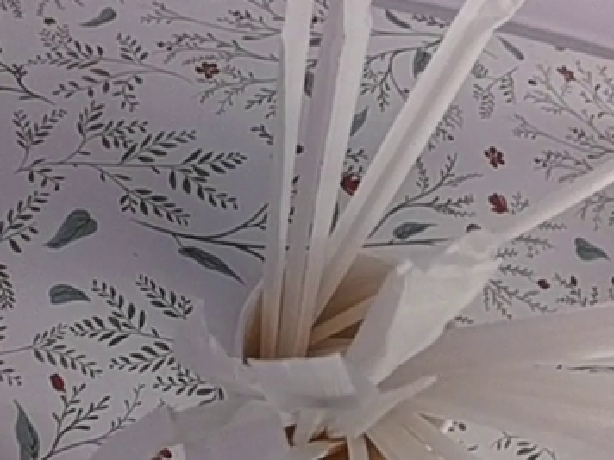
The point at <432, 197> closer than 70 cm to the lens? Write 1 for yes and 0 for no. 1
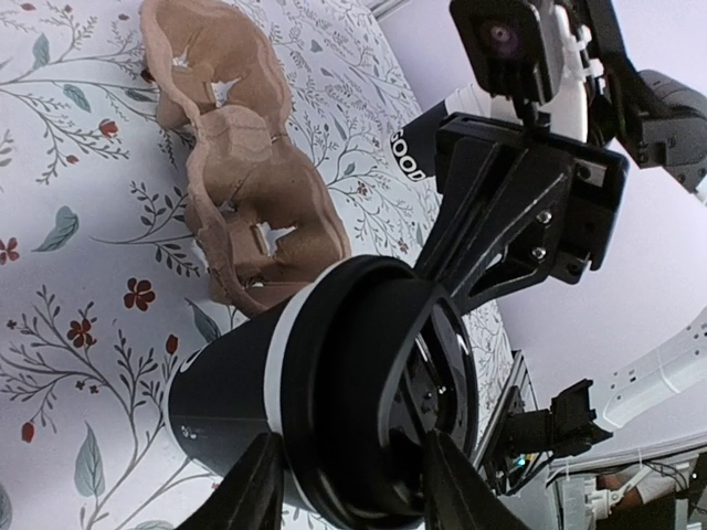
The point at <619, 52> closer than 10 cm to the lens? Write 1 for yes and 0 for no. 0
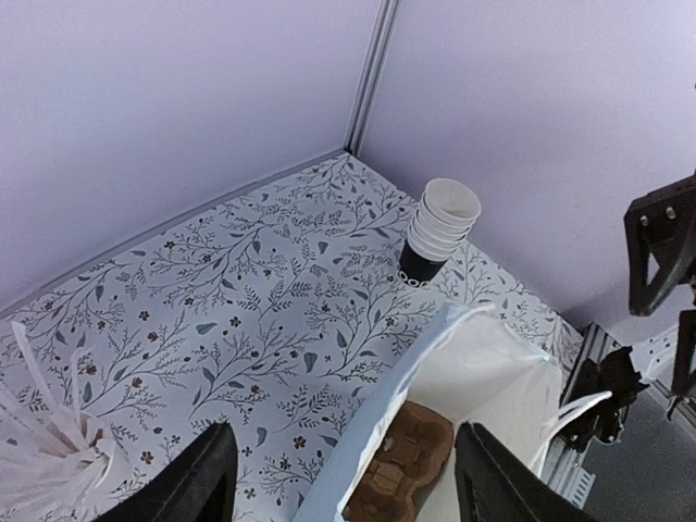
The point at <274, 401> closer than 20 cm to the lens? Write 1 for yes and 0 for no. 0
